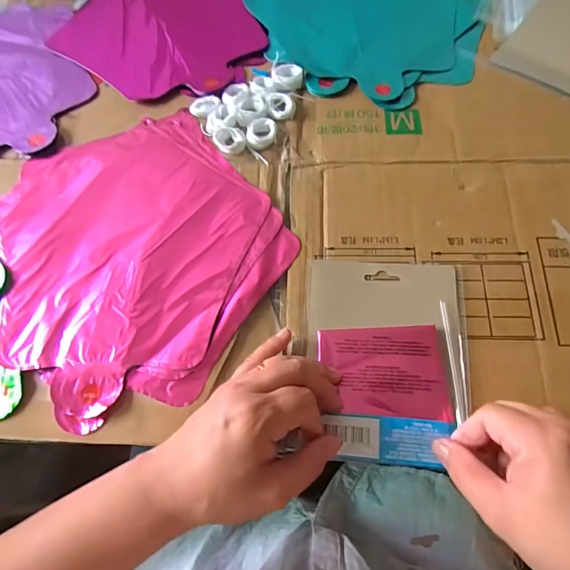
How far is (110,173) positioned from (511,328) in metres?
0.374

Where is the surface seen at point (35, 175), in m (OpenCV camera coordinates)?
(-0.239, -0.105, 0.401)

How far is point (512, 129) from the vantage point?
389 mm

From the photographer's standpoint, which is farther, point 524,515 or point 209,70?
point 209,70

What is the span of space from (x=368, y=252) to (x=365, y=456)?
0.158 meters

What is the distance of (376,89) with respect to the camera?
414 millimetres

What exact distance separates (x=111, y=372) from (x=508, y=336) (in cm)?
30.1

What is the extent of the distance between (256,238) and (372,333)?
124mm

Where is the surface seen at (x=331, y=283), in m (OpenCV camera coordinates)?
(0.038, -0.001, 0.340)

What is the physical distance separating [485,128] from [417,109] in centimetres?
6.6

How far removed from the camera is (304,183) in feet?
1.244

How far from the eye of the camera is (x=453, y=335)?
1.038ft

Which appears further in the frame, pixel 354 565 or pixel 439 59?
pixel 439 59

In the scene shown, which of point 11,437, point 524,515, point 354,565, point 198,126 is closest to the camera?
point 524,515

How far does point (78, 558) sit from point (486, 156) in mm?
422

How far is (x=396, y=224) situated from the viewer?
356 mm

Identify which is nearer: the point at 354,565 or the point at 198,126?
the point at 354,565

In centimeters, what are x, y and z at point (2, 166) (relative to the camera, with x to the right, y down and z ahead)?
(-27.6, -11.6, 41.0)

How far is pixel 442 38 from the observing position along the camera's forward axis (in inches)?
17.59

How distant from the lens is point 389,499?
447 millimetres

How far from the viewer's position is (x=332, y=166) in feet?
1.256

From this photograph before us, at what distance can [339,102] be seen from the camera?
0.417 m

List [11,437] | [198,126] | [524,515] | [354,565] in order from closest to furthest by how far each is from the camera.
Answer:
[524,515] < [11,437] < [354,565] < [198,126]
